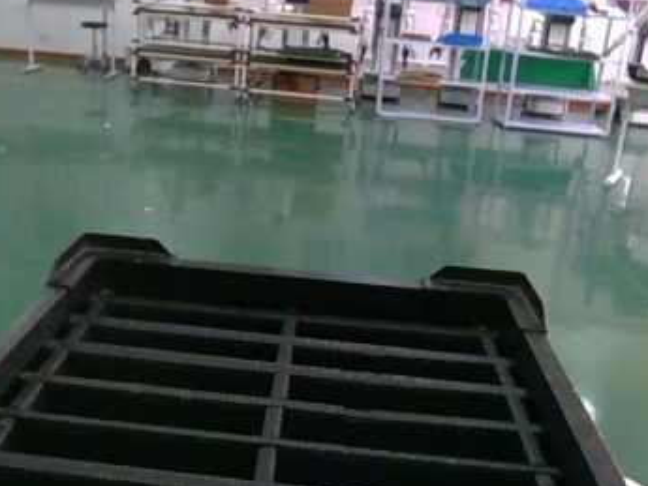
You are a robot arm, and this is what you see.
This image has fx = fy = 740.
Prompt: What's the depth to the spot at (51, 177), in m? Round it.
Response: Roughly 3.75 m.

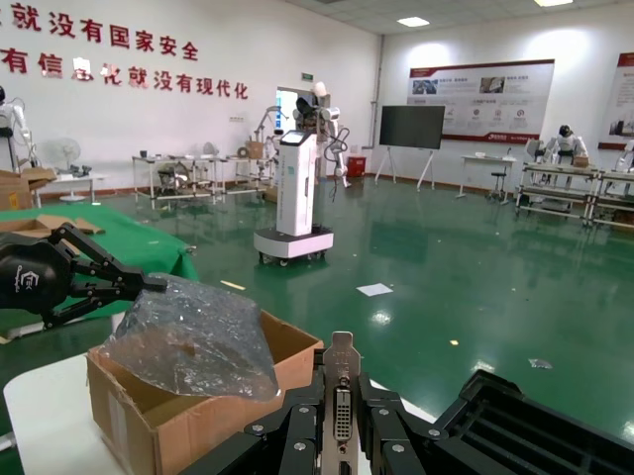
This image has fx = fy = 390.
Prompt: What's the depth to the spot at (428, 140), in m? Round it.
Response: Roughly 6.89 m.

